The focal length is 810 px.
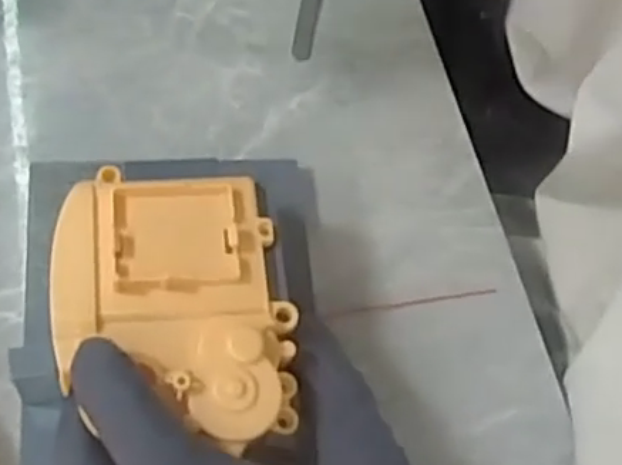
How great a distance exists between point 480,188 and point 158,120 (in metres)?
0.14

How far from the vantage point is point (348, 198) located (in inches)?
13.40

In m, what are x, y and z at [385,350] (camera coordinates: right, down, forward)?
(0.027, 0.044, 0.317)

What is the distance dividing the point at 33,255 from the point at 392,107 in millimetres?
167

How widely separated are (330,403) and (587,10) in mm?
163

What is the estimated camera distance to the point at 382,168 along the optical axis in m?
0.35

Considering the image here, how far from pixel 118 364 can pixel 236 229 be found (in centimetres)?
6.1

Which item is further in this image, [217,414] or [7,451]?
[7,451]

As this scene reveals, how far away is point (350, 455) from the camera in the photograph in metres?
0.24

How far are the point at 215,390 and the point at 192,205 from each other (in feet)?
0.21

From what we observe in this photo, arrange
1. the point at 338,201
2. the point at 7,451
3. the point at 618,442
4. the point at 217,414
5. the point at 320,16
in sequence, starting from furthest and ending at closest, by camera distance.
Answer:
1. the point at 320,16
2. the point at 338,201
3. the point at 618,442
4. the point at 7,451
5. the point at 217,414

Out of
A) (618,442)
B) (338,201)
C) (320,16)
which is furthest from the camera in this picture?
(320,16)

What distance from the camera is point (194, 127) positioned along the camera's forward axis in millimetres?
341

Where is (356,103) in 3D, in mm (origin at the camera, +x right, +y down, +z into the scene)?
(19, -57, 362)

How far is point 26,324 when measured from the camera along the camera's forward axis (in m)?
0.29

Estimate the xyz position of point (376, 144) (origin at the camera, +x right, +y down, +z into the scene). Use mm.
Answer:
(27, -38, 355)

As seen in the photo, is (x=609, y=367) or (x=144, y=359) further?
(x=609, y=367)

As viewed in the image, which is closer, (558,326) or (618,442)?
(618,442)

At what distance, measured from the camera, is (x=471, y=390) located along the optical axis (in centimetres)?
31.9

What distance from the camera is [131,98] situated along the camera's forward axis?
341 mm

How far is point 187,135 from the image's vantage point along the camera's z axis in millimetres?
340

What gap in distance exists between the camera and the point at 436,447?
30.8 cm
